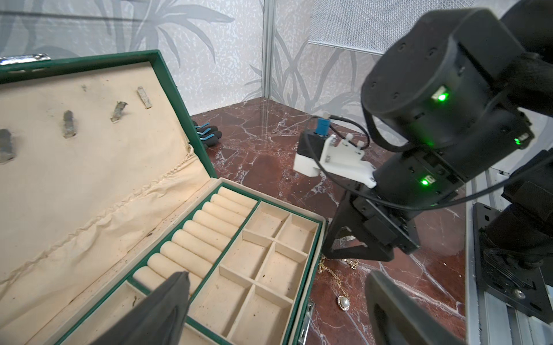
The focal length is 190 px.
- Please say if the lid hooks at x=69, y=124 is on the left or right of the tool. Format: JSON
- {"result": "left"}
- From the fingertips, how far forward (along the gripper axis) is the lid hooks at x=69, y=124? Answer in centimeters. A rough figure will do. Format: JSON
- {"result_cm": 13}
